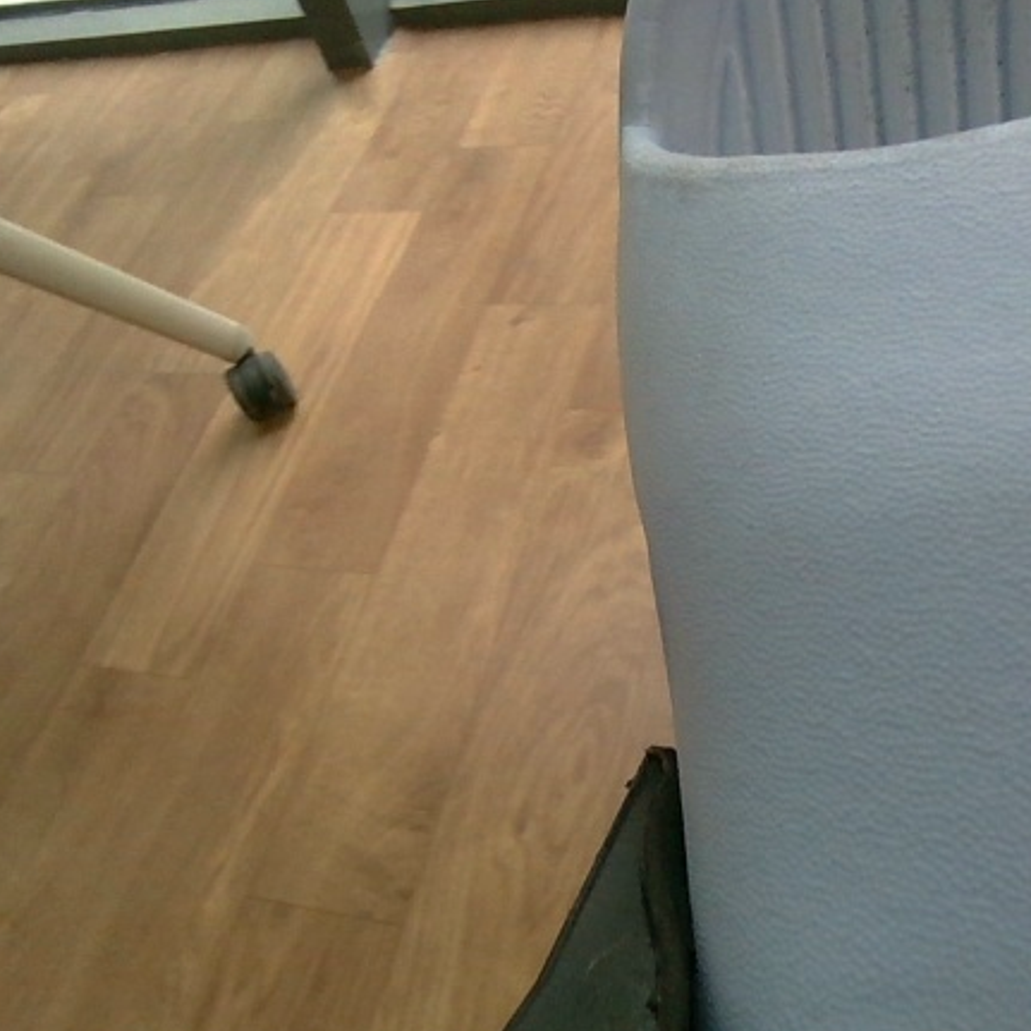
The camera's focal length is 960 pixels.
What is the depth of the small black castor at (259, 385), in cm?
82.7
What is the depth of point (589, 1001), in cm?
6.3
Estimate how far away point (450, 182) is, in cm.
99.8
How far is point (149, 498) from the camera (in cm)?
80.2
